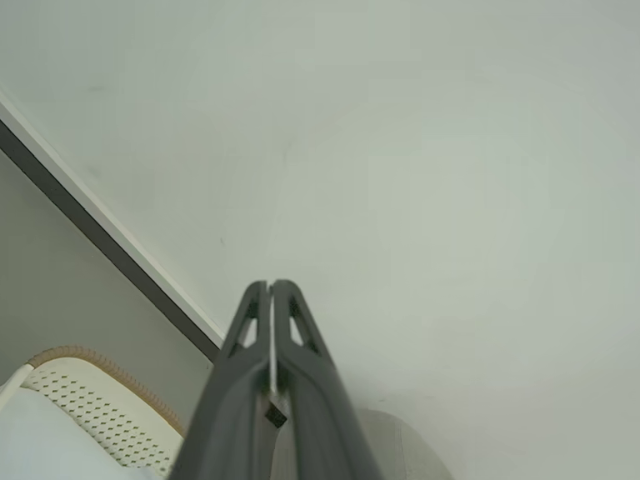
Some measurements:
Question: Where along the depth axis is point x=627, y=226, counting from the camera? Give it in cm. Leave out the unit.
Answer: 62.8

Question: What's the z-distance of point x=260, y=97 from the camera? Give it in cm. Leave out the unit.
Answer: 53.4

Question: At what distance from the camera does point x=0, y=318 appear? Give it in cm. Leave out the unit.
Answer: 46.2

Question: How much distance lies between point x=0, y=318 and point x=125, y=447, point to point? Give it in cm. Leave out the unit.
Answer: 23.2

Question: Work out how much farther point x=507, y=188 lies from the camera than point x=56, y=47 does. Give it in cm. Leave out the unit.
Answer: 10.5

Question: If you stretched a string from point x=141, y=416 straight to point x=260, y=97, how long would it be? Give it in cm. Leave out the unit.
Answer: 42.9

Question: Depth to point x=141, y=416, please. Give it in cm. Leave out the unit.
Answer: 45.8

